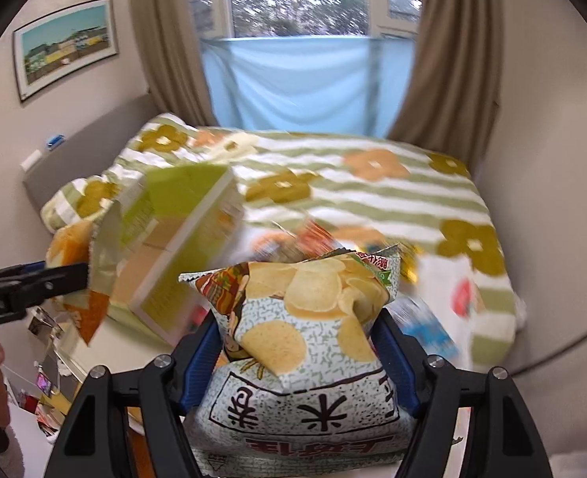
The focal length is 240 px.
Depth of the potato chip bag at pixel (300, 348) from the viewer in cm? Answer: 7 centimeters
how far away is the point at (342, 74) from the camera in this shot
Use cm. Answer: 127 centimeters
What depth would a depth sensor at the camera report for the point at (251, 103) in cm? Answer: 155 centimeters
How far is the point at (177, 369) from where the picture was taken in cm? Answer: 7 centimeters
Checking: how far is the point at (342, 74) from the potato chip bag at pixel (300, 348) in cm? Answer: 165 centimeters
If I drew a straight line from the point at (442, 120) to the point at (251, 103), how long would it be in cm? Answer: 129 centimeters
